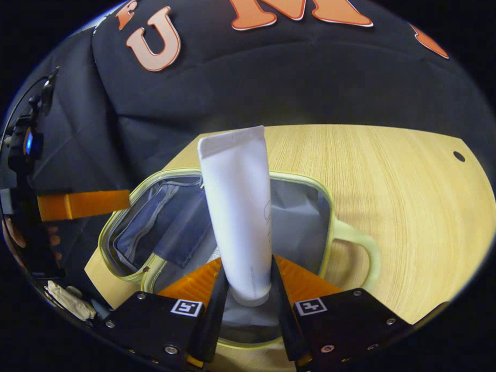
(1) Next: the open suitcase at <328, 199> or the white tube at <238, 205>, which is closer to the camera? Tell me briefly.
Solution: The white tube is nearer the lens.
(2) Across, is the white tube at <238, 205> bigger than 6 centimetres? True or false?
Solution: false
